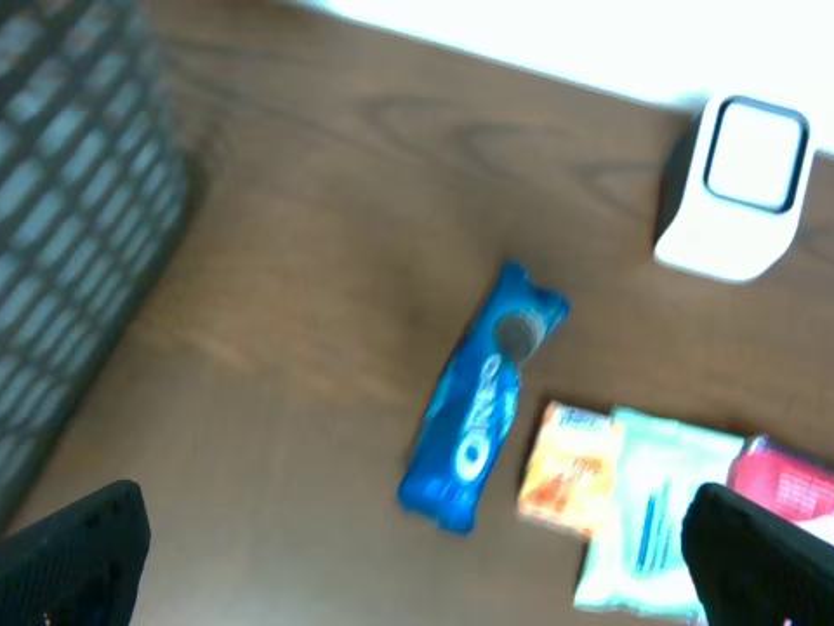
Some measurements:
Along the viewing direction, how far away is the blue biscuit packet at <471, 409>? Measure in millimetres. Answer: 377
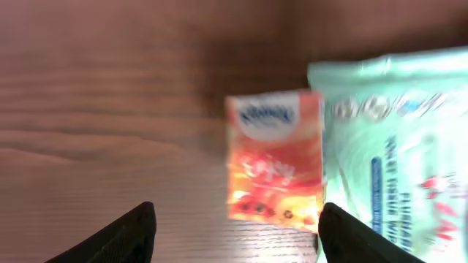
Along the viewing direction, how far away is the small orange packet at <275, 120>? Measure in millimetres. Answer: 125
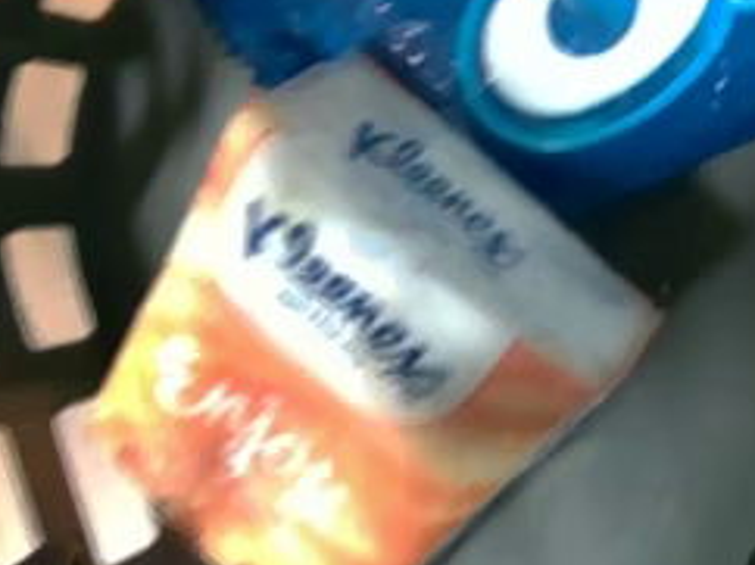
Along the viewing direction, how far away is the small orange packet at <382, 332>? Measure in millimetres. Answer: 115
